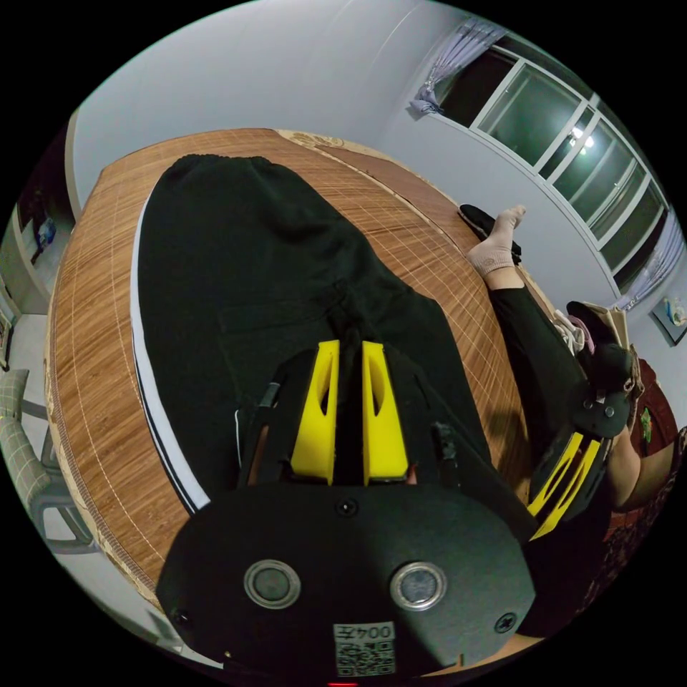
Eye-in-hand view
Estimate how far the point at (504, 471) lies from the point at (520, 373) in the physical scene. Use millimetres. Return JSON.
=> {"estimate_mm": 232}
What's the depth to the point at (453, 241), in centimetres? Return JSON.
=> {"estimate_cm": 56.9}
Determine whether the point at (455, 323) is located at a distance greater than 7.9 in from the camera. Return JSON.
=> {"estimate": true}
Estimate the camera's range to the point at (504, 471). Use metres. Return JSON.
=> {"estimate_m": 0.249}
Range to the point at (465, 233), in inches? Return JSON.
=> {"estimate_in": 28.0}
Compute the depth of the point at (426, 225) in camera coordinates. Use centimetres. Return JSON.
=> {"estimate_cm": 53.3}
